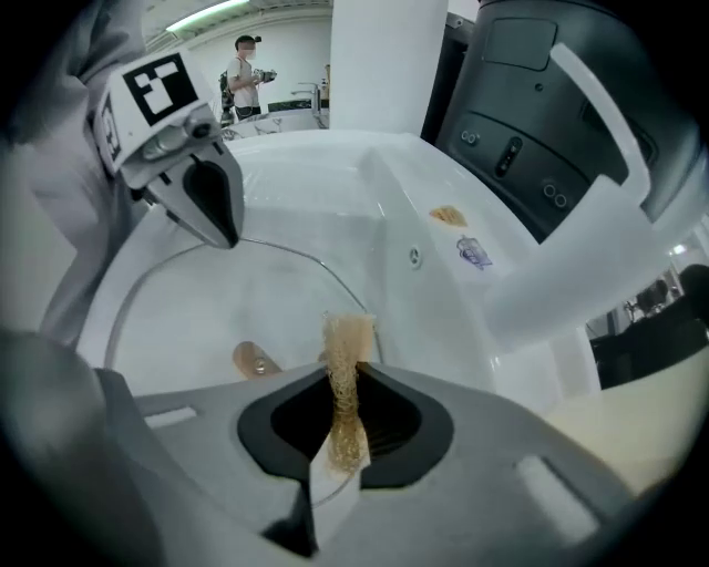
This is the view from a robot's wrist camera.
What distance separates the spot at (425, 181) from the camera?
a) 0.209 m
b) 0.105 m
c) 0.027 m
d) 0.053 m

a

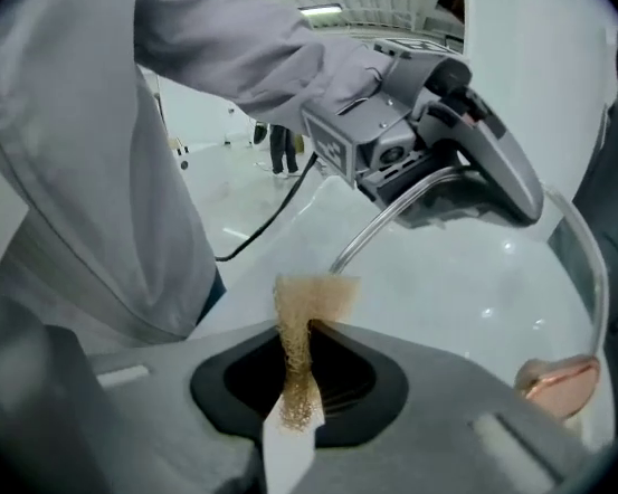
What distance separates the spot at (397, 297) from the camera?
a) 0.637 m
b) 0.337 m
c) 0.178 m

c

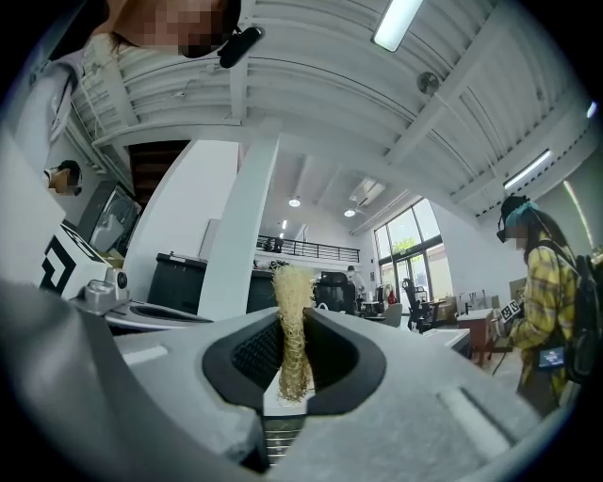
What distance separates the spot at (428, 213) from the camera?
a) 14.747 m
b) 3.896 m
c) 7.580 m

b

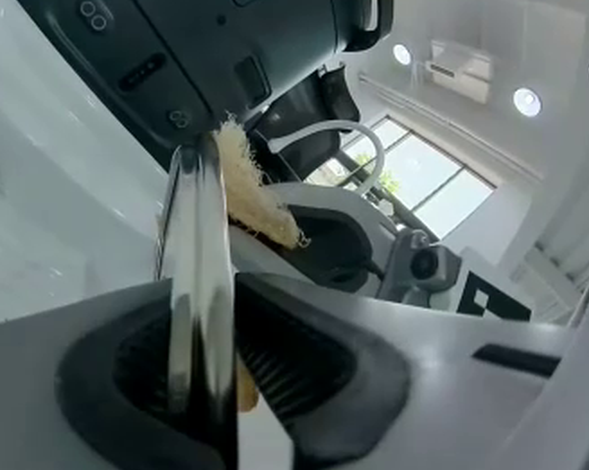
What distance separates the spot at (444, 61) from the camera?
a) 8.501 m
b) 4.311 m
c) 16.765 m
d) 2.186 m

b

